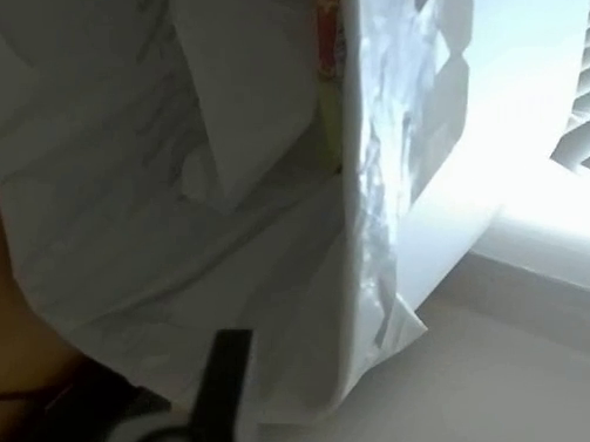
**Would the surface at (x=495, y=14) be more than 46 centimetres from the camera in this shot? Format: JSON**
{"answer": false}

**The surface at (x=402, y=108) or the surface at (x=229, y=435): which one is farther away from the camera? Format: JSON**
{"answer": "surface at (x=402, y=108)"}

**Is the distance from the camera to the surface at (x=14, y=225) smaller than the distance from the camera to the surface at (x=406, y=52)? Format: JSON**
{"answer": false}

**In this picture, how far from the camera is the surface at (x=96, y=314)? Give it in cm. Format: JSON**
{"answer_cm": 41.7}

